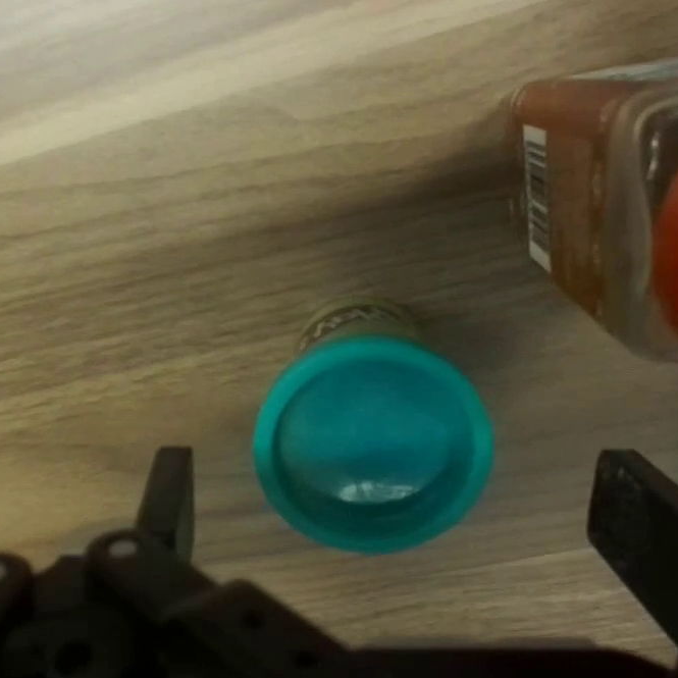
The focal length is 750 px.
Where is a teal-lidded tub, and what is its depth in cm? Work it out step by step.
Location: (373, 442)
Edges: (291, 363), (452, 527)
Size in pixels = √((452 - 291)² + (527 - 363)²) = 230 px
Actual size ≈ 5.1 cm
Distance from the camera = focal length × actual size / size in pixels = 750 × 5.1 / 230 = 16.6 cm
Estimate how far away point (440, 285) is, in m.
0.198
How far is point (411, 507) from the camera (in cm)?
16.5
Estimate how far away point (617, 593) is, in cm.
23.1
